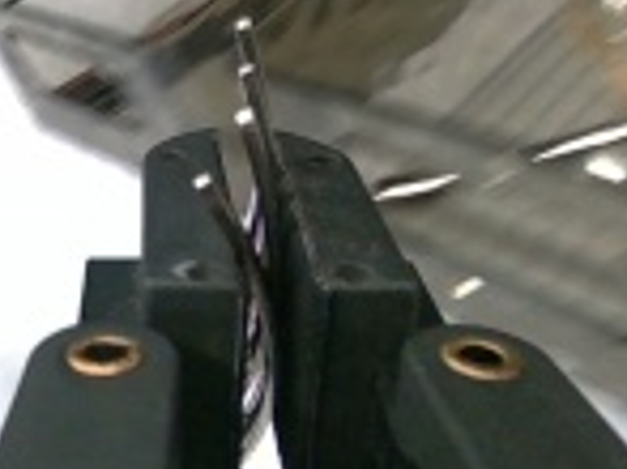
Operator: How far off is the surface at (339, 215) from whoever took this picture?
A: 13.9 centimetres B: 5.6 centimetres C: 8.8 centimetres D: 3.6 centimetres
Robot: C
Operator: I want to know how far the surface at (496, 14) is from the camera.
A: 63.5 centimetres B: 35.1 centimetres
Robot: B
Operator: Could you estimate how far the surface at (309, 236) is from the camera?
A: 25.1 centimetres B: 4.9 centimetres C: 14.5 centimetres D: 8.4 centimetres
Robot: D
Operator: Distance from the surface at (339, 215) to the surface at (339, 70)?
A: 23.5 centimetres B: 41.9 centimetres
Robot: A
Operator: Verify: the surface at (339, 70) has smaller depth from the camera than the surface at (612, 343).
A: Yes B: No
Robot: B
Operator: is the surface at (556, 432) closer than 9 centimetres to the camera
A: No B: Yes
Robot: B
